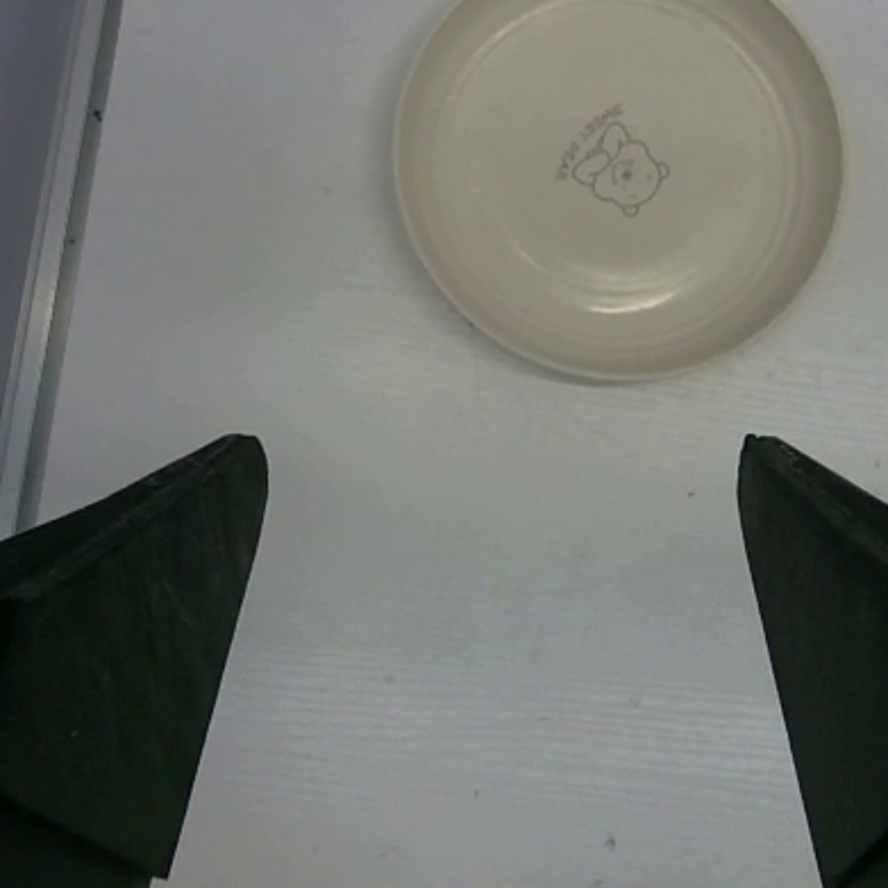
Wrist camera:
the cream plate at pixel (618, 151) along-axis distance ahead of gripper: 24.6 centimetres
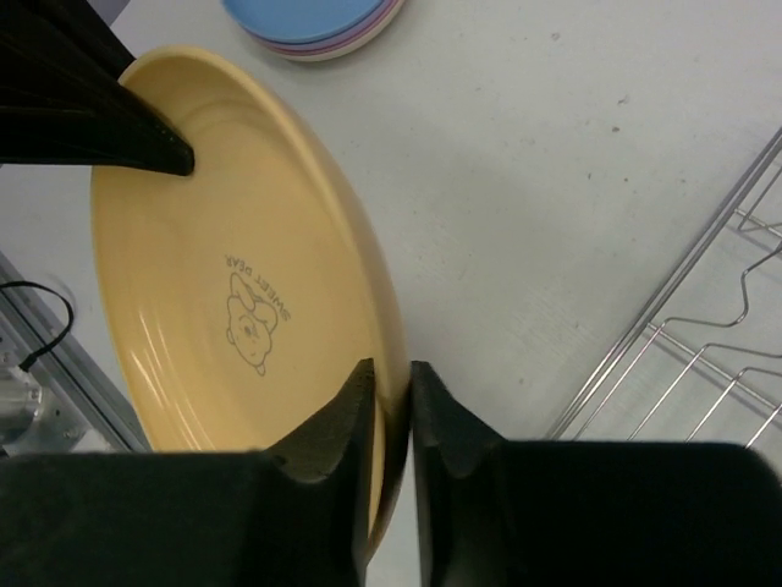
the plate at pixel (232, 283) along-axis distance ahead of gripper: 5.8 centimetres
